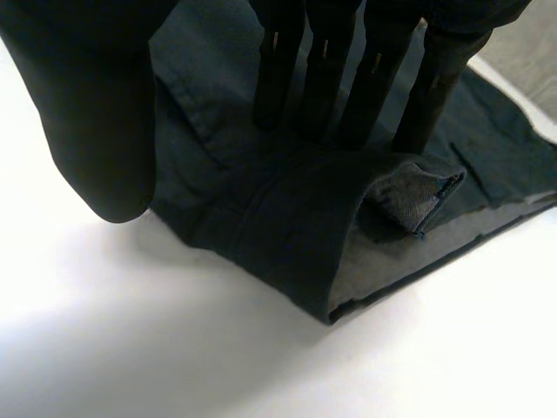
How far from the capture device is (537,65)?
1.900ft

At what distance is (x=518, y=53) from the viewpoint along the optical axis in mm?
602

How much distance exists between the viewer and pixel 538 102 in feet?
1.90

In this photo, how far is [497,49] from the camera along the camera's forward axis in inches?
24.80

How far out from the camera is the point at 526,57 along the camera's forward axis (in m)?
0.59

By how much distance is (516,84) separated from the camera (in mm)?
606
